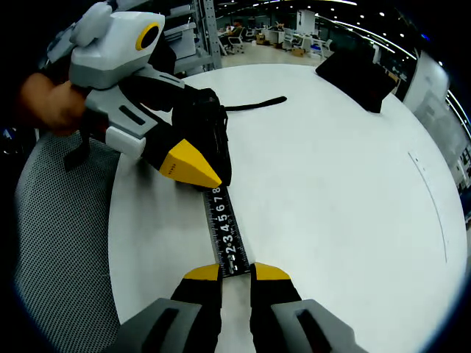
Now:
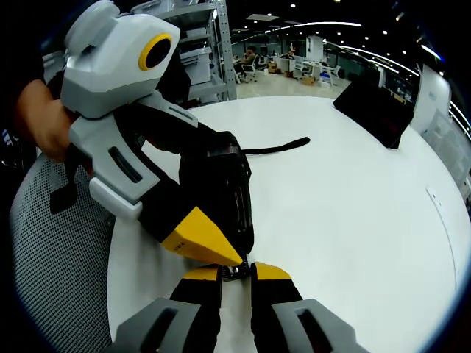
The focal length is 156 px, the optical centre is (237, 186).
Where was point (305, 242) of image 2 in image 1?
[280, 180]
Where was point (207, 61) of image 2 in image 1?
[191, 36]
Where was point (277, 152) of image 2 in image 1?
[255, 109]
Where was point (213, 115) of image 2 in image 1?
[197, 83]
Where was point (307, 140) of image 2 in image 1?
[284, 98]
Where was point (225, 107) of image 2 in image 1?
[209, 76]
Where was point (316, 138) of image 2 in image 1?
[294, 98]
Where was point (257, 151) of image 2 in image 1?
[236, 108]
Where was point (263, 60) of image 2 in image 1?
[251, 32]
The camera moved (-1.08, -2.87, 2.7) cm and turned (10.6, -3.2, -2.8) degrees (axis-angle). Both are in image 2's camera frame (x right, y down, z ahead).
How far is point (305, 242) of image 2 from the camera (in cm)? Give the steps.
Same point in image 1: (280, 180)
Lens distortion: too large to triangulate
Estimated depth ≈ 13.7 cm
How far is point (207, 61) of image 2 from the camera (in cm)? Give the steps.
Same point in image 1: (191, 36)
Lens distortion: too large to triangulate
Estimated depth ≈ 73.6 cm
